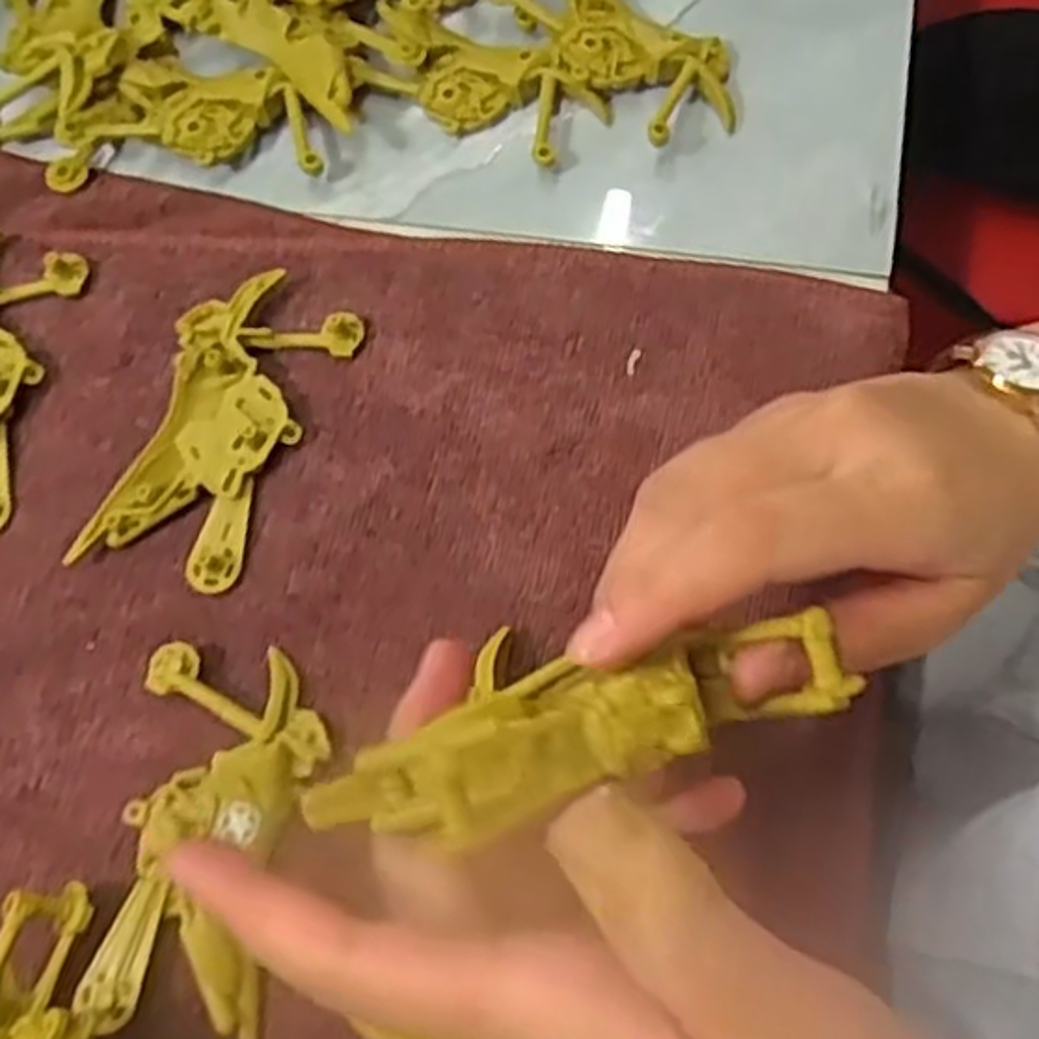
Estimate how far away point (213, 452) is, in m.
0.356
